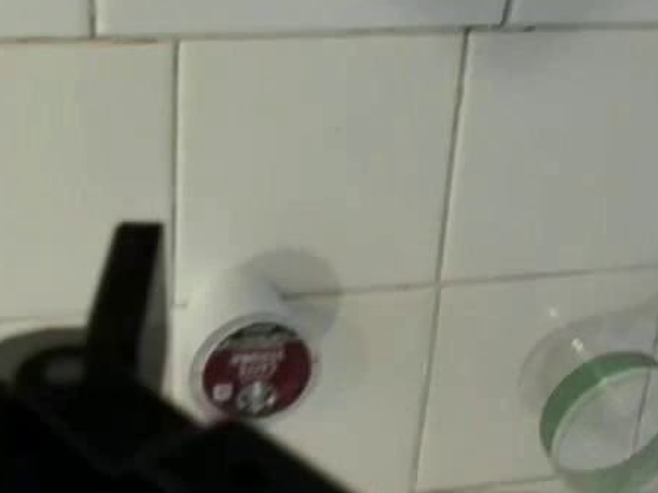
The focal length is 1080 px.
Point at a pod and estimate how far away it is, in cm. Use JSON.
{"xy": [253, 366], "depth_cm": 39.6}
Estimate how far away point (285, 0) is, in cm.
39.1
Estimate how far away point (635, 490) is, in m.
0.479
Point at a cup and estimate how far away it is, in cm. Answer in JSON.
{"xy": [618, 425], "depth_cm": 48.0}
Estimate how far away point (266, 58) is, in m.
0.398
